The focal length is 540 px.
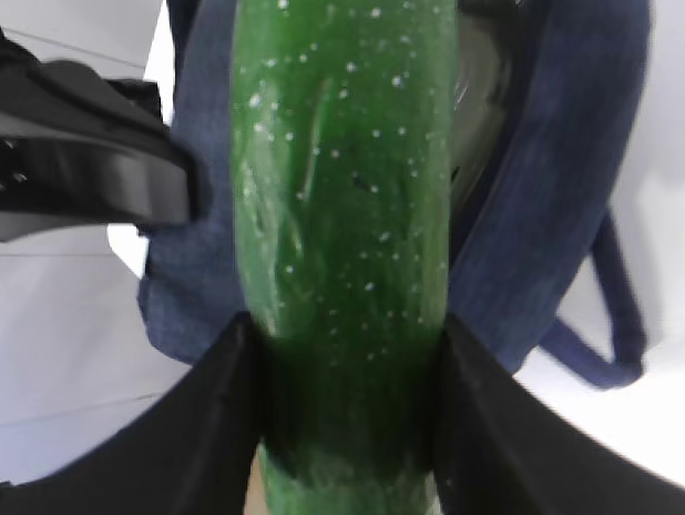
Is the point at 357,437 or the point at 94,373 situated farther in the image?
the point at 94,373

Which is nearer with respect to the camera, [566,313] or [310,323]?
[310,323]

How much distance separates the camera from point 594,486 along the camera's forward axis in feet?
0.205

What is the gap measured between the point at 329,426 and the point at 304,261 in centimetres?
3.1

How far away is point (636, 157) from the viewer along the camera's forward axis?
0.841 ft

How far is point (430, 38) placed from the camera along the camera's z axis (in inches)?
3.46

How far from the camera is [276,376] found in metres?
0.102

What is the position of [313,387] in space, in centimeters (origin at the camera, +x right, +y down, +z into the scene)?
(-0.5, 2.3, 9.8)

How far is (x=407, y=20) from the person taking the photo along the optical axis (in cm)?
8.5

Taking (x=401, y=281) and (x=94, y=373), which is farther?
(x=94, y=373)

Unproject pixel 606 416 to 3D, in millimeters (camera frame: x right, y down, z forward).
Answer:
(128, 77, 268)

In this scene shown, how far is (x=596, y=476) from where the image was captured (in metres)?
0.065

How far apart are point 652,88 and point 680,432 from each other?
0.515 ft

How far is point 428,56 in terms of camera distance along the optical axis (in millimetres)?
88

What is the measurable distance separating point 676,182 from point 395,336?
0.694 ft

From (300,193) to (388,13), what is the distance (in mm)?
31

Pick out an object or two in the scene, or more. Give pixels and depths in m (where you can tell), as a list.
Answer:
- bag (547, 189)
- cucumber (341, 155): 0.087 m

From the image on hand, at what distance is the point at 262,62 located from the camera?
0.287 ft
